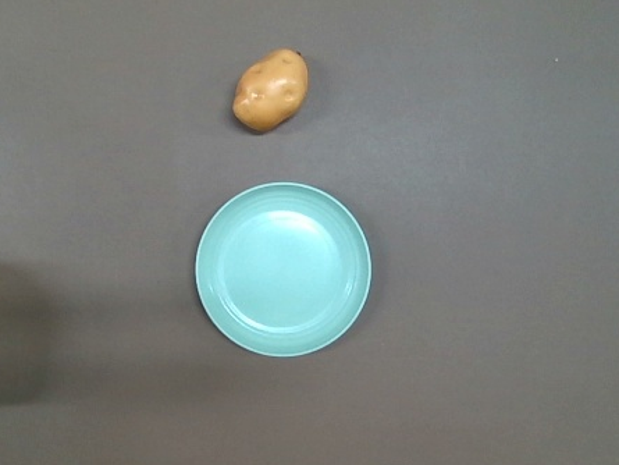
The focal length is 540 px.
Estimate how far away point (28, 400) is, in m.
0.660
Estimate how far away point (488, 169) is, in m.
0.615
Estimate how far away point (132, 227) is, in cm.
63.3
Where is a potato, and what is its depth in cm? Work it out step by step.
Pixel: (271, 91)
Edge pixels: (236, 116), (305, 66)
Size in the image = sqrt((305 - 236)^2 + (116 - 66)^2) = 85 px
Physical size ≈ 9.1 cm
Depth = focal length * physical size / size in the image = 540 * 9.1 / 85 = 57.8 cm
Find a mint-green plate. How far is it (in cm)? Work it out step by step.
Pixel: (283, 261)
Edge pixels: (196, 269), (370, 269)
Size in the image = 370 - 196 = 174 px
Physical size ≈ 19.9 cm
Depth = focal length * physical size / size in the image = 540 * 19.9 / 174 = 61.8 cm
